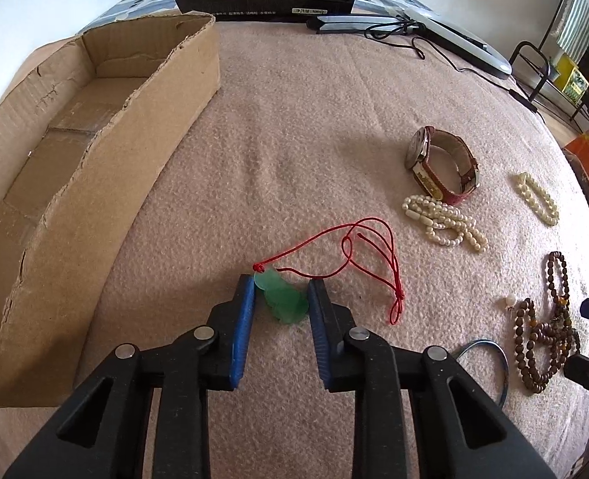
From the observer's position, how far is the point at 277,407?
0.101m

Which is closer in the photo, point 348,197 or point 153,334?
point 153,334

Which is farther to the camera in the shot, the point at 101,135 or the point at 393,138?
the point at 393,138

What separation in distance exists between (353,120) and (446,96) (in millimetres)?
144

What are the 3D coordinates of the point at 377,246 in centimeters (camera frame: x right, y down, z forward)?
(4.5, 0.4, 13.7)

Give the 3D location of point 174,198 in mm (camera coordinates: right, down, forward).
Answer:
(-67, -22, 136)

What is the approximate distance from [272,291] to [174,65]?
0.124 meters

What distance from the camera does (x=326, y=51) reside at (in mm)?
223

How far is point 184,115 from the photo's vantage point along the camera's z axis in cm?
13.9

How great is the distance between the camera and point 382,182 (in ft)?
0.509

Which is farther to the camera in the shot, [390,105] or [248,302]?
[390,105]

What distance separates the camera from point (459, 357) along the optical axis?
11.3 centimetres

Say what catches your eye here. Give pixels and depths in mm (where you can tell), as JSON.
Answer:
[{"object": "open cardboard box", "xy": [66, 187], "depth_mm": 63}, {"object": "green jade pendant", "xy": [284, 297], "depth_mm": 116}, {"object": "red cord", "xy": [368, 242]}]

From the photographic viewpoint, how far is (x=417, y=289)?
0.129 metres

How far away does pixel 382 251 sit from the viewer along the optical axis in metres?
0.136

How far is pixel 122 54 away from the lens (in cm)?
15.5

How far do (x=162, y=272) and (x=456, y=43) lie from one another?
1.617 ft

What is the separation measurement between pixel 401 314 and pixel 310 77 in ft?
0.646
